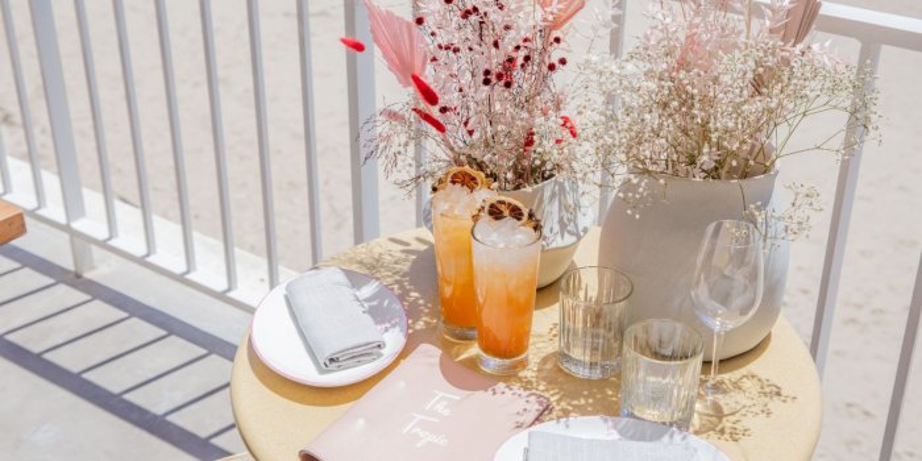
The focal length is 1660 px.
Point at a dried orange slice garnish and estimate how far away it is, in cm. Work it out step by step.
Location: (509, 211)
Edges: (482, 204), (540, 221)
Size in pixels = √((540 - 482)² + (221 - 204)²) = 60 px
True size ≈ 6.2 cm
Distance = focal length × true size / size in pixels = 1660 × 6.2 / 60 = 171.5 cm
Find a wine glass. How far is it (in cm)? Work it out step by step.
Location: (726, 299)
Edges: (715, 415), (734, 220)
Size in pixels = √((734 - 715)² + (415 - 220)²) = 196 px
True size ≈ 19.8 cm
Distance = focal length × true size / size in pixels = 1660 × 19.8 / 196 = 167.7 cm
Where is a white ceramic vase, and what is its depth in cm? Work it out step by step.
Location: (678, 246)
Edges: (613, 200), (779, 312)
Size in pixels = √((779 - 613)² + (312 - 200)²) = 200 px
True size ≈ 21.1 cm
Distance = focal length × true size / size in pixels = 1660 × 21.1 / 200 = 175.1 cm
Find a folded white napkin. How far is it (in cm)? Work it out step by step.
Location: (333, 319)
Edges: (302, 275), (364, 362)
Size in pixels = √((364 - 302)² + (362 - 275)²) = 107 px
True size ≈ 11.7 cm
Distance = focal length × true size / size in pixels = 1660 × 11.7 / 107 = 181.5 cm
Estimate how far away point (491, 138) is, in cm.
179.0
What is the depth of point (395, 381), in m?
1.75
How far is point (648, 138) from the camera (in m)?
1.70
